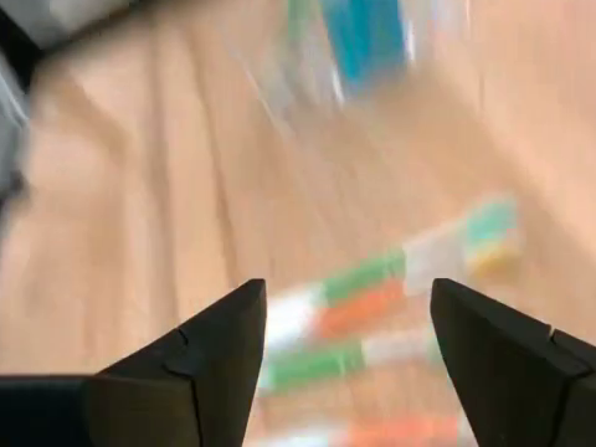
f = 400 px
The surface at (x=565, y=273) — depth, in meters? 0.195 meters.
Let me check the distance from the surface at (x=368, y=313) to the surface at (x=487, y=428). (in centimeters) 13.9 centimeters.
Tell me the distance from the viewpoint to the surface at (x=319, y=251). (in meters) 0.251 meters.
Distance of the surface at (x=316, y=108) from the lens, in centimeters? 31.9 centimeters.
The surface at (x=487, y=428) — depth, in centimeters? 7.8 centimeters.
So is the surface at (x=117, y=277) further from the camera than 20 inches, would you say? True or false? False.
